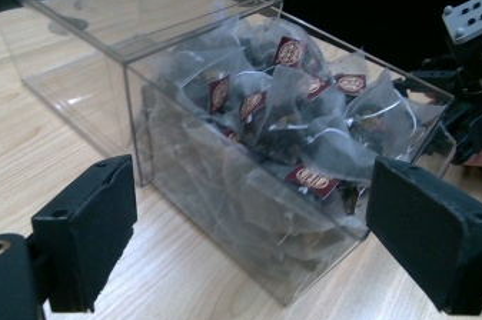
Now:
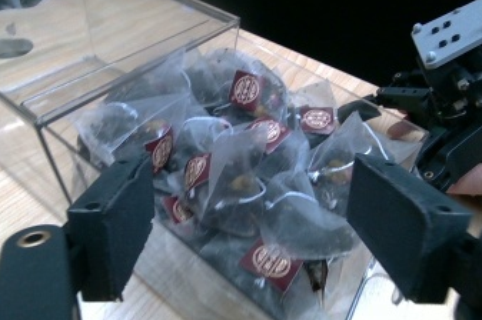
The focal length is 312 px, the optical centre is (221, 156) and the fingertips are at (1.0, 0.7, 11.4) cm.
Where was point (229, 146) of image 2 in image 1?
[280, 86]
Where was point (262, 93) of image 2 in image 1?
[303, 57]
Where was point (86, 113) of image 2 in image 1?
[160, 58]
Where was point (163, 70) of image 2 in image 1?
[219, 32]
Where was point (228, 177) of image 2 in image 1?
[275, 115]
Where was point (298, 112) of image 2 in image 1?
[333, 78]
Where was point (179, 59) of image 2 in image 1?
[232, 25]
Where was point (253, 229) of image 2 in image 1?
[295, 159]
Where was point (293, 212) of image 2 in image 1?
[331, 145]
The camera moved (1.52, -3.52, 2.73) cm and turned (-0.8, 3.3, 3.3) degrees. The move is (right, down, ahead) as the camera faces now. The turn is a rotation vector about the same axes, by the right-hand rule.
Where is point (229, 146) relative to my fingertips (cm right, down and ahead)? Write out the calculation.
Match in image 1: (280, 86)
Lens distortion: small
With the camera's turn undone = (280, 86) rotated by (0.8, -3.3, -3.3) degrees = (258, 79)
Parallax in y = 79 - 146 = -67 px
Pixels from centre = 79 - 156 = -77 px
Depth = (focal length × move down - pixels from centre × move ahead) / parallax = (312 × (-3.52) - (-77) × 2.73) / (-67) = (-1098.24 - (-210.21)) / (-67) = -888.03 / (-67) = 13.3 cm
Right of the camera = (x - centre x) × depth / focal length = (229 - 221) × 13.3 / 312 = 0.3 cm
Down from the camera = (y - centre y) × depth / focal length = (146 - 156) × 13.3 / 312 = -0.4 cm
Offset = (right, down, depth) - fingertips = (0.3, -0.4, 13.3) - (1.0, 0.7, 11.4) = (-0.7, -1.1, 1.9) cm
Between the fingers? no
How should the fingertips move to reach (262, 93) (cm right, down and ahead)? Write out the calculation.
Match in image 1: (303, 57)
Lens distortion: small
With the camera's turn undone = (303, 57) rotated by (0.8, -3.3, -3.3) degrees = (279, 49)
Parallax in y = 49 - 93 = -44 px
Pixels from centre = 49 - 156 = -107 px
Depth = (focal length × move down - pixels from centre × move ahead) / parallax = (312 × (-3.52) - (-107) × 2.73) / (-44) = (-1098.24 - (-292.11)) / (-44) = -806.13 / (-44) = 18.3 cm
Right of the camera = (x - centre x) × depth / focal length = (262 - 221) × 18.3 / 312 = 2.4 cm
Down from the camera = (y - centre y) × depth / focal length = (93 - 156) × 18.3 / 312 = -3.7 cm
Offset = (right, down, depth) - fingertips = (2.4, -3.7, 18.3) - (1.0, 0.7, 11.4) = (1.4, -4.4, 6.9) cm
Between the fingers? no
